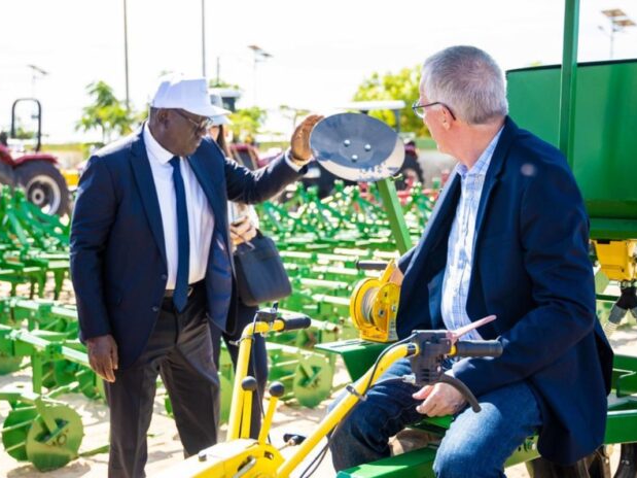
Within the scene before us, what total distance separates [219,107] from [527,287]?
64.5 inches

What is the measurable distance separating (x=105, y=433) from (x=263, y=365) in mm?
1681

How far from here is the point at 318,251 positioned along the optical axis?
11.8 m

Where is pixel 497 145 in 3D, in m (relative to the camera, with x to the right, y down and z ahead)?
(0.51, -0.26, 2.60)

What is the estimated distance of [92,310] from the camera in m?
3.19

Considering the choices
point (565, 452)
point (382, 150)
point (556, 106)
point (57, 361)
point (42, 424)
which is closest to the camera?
point (565, 452)

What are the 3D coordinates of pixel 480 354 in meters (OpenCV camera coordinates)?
(0.39, 0.28, 2.23)

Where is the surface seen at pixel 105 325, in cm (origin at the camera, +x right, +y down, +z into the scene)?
(-75, 30, 322)

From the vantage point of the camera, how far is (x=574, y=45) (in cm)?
323

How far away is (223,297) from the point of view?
3.50 metres

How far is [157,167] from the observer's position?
3.32m

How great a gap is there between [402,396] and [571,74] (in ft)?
4.37

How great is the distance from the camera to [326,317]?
292 inches

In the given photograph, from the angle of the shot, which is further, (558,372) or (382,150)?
(382,150)

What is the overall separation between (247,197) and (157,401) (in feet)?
8.17

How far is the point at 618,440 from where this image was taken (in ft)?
10.2

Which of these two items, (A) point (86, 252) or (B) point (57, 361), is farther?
(B) point (57, 361)

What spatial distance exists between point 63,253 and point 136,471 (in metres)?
6.90

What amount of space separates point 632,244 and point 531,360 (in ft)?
6.90

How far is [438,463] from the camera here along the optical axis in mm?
2377

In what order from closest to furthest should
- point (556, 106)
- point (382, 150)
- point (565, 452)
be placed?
point (565, 452) < point (382, 150) < point (556, 106)

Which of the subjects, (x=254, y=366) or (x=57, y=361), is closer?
(x=254, y=366)

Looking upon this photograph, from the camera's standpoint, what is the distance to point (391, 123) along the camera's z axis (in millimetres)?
35563
